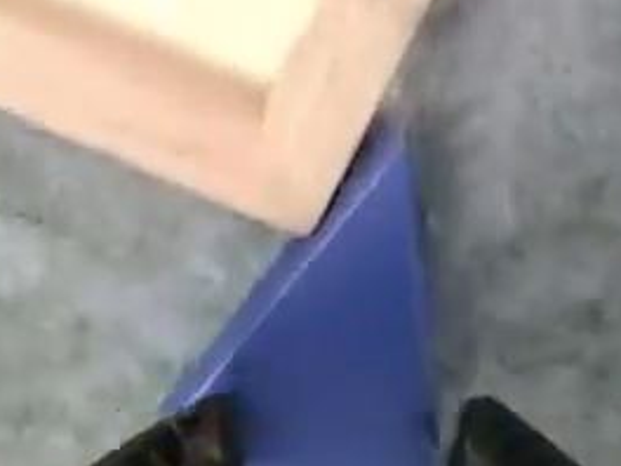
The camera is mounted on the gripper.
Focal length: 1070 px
Input: is the indigo triangle at (342, 330) further away than 3 inches from cam
Yes or no?
Output: Yes.
Input: What's the camera depth reading for point (269, 50) in inches?
Output: 4.3 inches.
Input: How far from the tray at (342, 97) is the indigo triangle at (342, 330) in inches?
Output: 1.1 inches.
